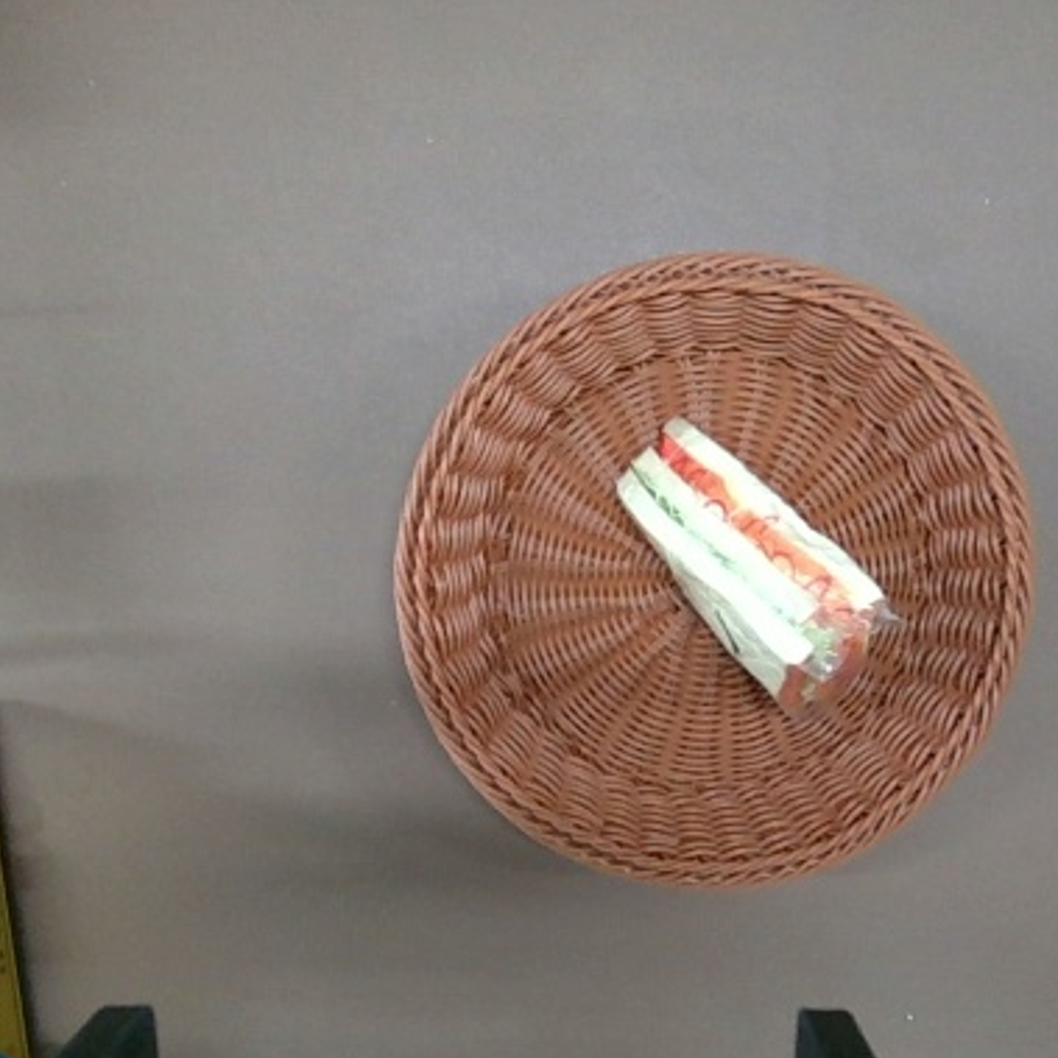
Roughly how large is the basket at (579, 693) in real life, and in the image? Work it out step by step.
True size ≈ 29.0 cm
Opposite edges: (397, 570), (1031, 570)
Size in the image = 1031 − 397 = 634 px
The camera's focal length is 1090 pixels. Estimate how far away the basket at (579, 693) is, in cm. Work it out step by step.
Distance from the camera = focal length × true size ÷ size in the image = 1090 × 29.0 ÷ 634 = 49.9 cm
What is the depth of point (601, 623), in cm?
54.6
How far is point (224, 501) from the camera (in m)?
0.545
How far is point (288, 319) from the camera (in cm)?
52.6
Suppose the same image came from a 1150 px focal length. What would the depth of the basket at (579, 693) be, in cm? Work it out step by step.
Distance from the camera = focal length × true size ÷ size in the image = 1150 × 29.0 ÷ 634 = 52.6 cm
